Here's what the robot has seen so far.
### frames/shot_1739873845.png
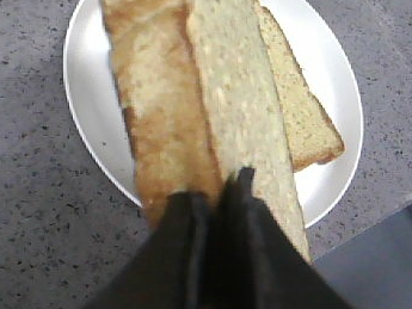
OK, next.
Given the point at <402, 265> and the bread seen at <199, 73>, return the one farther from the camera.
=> the point at <402, 265>
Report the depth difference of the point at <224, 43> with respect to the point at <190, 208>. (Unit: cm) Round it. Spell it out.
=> three centimetres
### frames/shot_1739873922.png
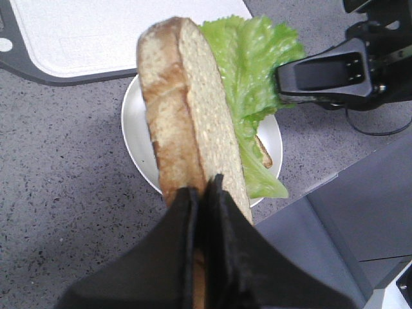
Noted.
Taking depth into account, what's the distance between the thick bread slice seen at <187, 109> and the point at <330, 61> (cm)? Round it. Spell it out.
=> eighteen centimetres
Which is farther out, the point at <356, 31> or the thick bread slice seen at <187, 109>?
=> the point at <356, 31>
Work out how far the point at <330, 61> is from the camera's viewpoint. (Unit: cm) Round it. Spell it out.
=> twenty-five centimetres
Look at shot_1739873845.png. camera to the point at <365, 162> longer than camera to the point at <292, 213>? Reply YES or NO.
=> YES
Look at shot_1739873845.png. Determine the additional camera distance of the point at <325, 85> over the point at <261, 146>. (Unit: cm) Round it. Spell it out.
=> twenty-two centimetres
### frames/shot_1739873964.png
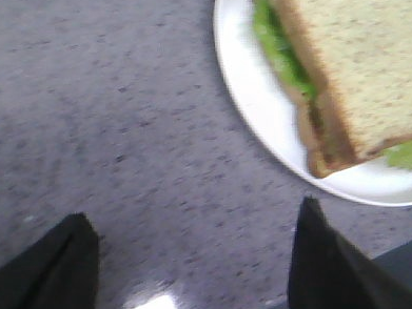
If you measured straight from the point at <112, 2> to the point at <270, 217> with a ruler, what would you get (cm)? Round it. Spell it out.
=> fourteen centimetres
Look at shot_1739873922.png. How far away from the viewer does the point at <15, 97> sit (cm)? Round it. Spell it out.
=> twenty-eight centimetres
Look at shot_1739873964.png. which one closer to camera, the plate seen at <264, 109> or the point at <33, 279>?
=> the point at <33, 279>
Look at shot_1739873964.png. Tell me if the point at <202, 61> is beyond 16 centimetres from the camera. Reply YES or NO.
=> YES
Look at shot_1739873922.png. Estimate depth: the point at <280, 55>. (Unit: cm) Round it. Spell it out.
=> twenty-five centimetres
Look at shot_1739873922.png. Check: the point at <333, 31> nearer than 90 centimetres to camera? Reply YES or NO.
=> YES
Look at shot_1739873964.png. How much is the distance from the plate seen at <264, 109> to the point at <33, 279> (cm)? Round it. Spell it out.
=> twenty-two centimetres
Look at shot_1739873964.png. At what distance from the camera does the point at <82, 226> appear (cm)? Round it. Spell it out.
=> eleven centimetres
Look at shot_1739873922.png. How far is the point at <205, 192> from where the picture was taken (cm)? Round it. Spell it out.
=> twelve centimetres
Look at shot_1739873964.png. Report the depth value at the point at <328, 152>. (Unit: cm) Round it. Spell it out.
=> twenty-seven centimetres
